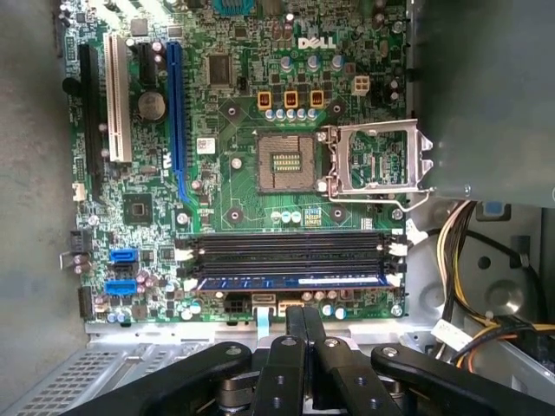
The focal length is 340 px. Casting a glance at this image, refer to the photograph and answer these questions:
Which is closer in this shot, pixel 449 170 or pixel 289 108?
pixel 449 170

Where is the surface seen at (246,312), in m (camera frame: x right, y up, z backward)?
(-0.024, -0.076, -0.259)

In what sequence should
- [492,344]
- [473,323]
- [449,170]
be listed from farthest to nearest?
[473,323] → [492,344] → [449,170]

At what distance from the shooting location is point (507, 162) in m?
0.149

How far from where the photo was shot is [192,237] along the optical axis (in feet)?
0.833

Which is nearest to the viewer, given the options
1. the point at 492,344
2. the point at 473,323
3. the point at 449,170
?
the point at 449,170

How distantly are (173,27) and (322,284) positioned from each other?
0.685ft

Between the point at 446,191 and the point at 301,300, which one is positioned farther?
the point at 301,300

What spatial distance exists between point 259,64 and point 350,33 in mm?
68

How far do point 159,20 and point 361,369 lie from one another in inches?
10.11

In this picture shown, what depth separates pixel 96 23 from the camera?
0.243 meters

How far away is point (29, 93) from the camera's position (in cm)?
21.7

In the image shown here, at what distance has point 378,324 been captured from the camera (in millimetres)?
266

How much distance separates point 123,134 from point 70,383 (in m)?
0.167

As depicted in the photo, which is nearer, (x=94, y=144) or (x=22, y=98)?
(x=22, y=98)

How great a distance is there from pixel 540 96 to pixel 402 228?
13.5cm

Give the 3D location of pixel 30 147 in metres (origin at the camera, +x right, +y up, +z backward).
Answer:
(-0.158, 0.041, -0.217)

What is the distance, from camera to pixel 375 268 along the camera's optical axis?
0.818 feet

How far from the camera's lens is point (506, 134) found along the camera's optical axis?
0.149 m

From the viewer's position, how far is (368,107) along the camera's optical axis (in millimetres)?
245

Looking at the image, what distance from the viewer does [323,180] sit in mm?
247

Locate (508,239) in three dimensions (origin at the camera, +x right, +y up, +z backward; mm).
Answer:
(177, -22, -261)

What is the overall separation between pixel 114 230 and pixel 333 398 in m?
0.216
